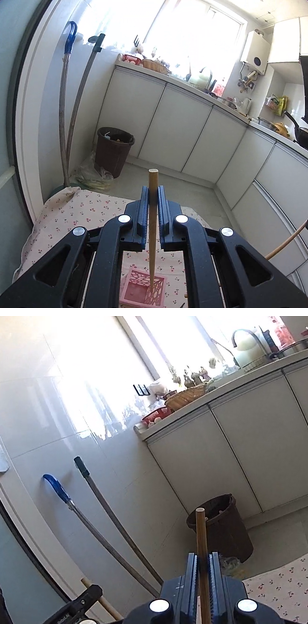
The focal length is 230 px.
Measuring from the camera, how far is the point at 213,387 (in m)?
1.37

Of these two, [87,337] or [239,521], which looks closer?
[239,521]

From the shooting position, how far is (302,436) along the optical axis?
948mm

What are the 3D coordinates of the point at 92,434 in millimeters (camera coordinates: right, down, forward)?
(-267, -154, 974)

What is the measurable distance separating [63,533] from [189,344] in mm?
1621

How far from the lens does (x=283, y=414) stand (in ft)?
3.14

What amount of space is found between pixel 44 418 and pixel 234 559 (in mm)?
980

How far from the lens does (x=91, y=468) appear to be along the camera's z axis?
890 millimetres

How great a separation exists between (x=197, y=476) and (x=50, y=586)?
3.103ft

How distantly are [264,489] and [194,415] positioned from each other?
0.53m

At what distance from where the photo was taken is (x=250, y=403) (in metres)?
1.01

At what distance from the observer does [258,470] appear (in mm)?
1091

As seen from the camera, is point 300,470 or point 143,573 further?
point 300,470

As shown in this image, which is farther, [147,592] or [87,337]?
[87,337]

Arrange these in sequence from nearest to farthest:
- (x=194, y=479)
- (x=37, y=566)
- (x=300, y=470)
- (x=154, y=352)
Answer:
(x=37, y=566) → (x=300, y=470) → (x=194, y=479) → (x=154, y=352)

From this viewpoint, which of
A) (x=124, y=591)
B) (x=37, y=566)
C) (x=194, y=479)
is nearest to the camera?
(x=37, y=566)

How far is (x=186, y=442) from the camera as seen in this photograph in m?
1.20

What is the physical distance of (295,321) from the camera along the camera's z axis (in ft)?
3.79

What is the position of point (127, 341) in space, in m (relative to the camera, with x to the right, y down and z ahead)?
(-0.274, -1.077, 1.737)

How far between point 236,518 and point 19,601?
92.6 cm

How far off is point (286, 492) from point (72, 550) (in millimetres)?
1035

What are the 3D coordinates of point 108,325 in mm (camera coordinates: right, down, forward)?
(-422, -1145, 1568)

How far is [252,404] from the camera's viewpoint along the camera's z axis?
39.62 inches
